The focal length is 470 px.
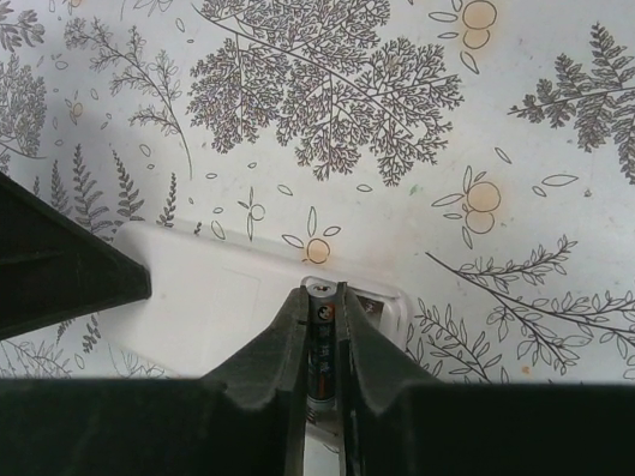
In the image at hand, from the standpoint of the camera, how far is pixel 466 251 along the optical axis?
14.8 cm

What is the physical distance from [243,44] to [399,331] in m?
0.133

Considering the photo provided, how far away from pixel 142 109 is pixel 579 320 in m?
0.201

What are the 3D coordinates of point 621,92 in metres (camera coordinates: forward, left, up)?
(0.130, -0.086, 0.041)

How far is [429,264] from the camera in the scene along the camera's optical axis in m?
0.153

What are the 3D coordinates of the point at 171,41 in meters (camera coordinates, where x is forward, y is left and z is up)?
(0.219, 0.068, 0.091)

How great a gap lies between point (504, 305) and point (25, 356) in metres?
0.246

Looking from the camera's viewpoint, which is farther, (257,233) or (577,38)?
(257,233)

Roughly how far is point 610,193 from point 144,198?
0.608ft

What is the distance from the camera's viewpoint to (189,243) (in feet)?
0.596

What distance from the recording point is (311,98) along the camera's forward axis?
0.180 metres

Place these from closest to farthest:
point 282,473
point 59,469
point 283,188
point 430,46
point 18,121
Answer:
point 59,469
point 282,473
point 430,46
point 283,188
point 18,121

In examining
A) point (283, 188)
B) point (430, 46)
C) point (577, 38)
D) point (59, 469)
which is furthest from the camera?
point (283, 188)

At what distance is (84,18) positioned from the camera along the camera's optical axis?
0.252 metres

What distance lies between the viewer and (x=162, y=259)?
186 mm

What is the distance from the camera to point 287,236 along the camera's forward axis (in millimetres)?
180

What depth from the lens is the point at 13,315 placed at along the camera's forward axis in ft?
0.495

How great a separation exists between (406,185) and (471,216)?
2.4 cm

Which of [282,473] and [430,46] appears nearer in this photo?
[282,473]

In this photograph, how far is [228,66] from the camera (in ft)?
0.658

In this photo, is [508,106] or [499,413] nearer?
[499,413]

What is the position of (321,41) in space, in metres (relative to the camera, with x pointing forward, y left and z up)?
(0.180, -0.001, 0.075)

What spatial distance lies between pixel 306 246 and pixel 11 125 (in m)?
0.215
